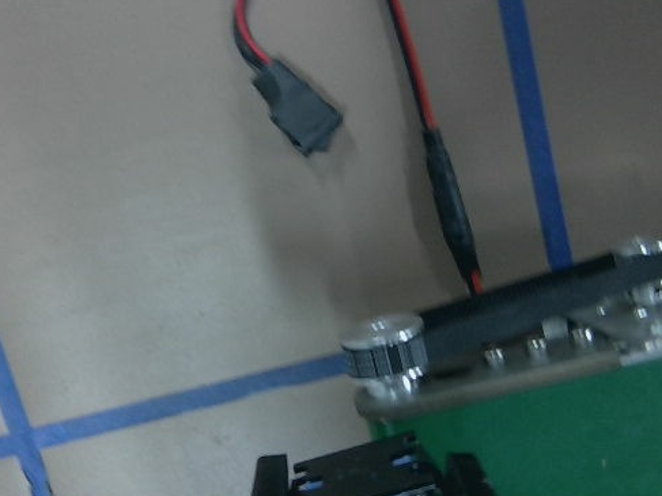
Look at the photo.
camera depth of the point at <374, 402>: 19.6 cm
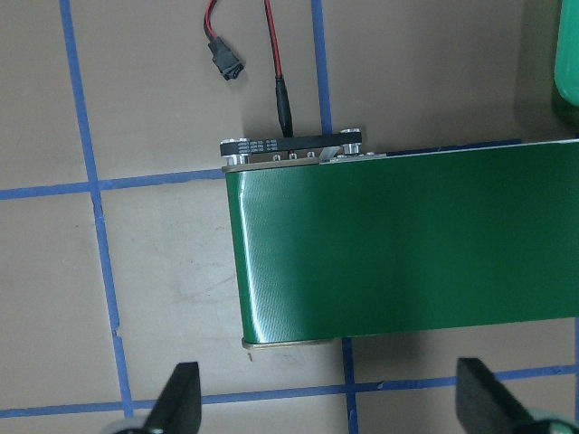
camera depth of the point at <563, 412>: 44.2 cm
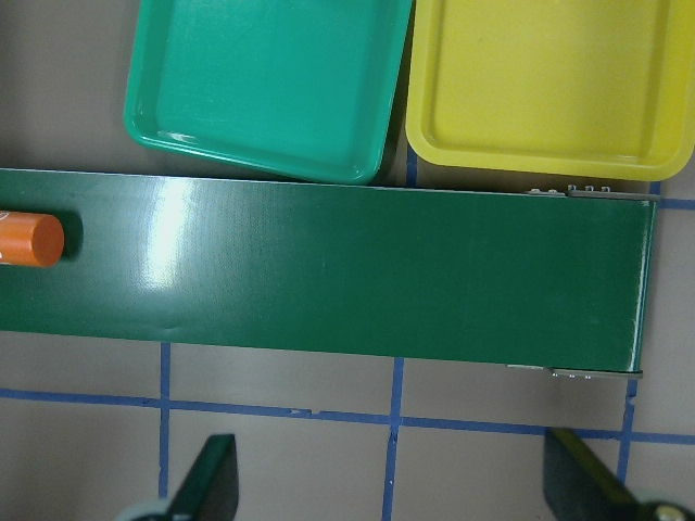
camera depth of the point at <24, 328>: 46.3 cm
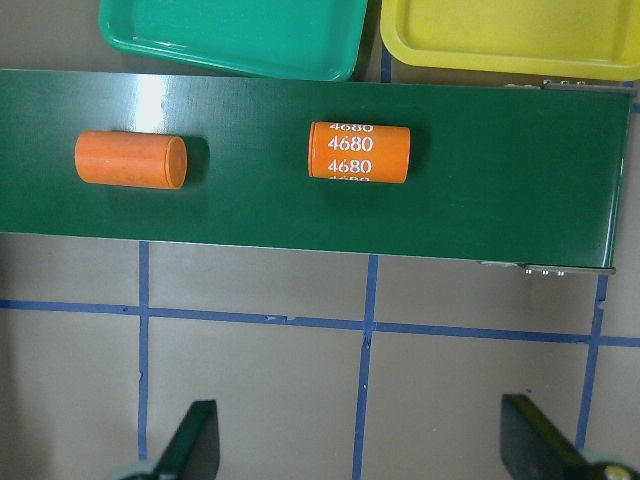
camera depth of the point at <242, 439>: 52.4 cm
